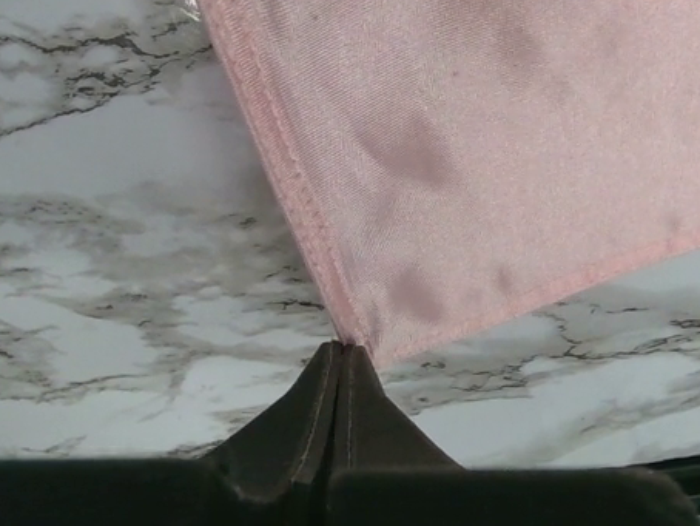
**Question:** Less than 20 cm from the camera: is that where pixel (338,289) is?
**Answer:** yes

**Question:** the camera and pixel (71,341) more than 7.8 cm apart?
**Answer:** yes

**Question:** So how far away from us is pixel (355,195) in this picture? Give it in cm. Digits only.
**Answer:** 15.1

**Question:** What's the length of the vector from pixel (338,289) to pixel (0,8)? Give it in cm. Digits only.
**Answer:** 9.8

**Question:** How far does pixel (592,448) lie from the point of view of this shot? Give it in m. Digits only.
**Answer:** 0.256

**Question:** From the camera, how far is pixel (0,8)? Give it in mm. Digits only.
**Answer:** 120

